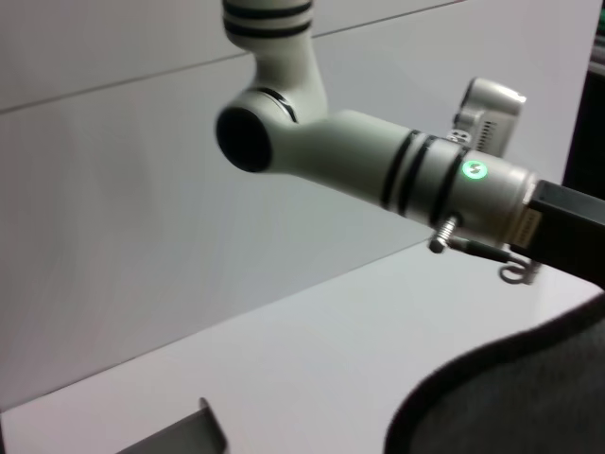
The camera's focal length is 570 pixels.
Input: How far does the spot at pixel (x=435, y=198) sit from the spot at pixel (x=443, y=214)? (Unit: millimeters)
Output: Roughly 10 millimeters
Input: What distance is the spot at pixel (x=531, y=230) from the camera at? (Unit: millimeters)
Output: Roughly 306 millimeters
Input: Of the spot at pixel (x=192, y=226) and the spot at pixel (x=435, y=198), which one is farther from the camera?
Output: The spot at pixel (x=192, y=226)
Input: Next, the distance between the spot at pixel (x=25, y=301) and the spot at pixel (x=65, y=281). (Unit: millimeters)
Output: Roughly 48 millimeters
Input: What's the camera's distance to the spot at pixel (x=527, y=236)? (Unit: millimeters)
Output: Roughly 308 millimeters
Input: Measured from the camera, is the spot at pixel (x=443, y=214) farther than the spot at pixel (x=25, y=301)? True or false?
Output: False
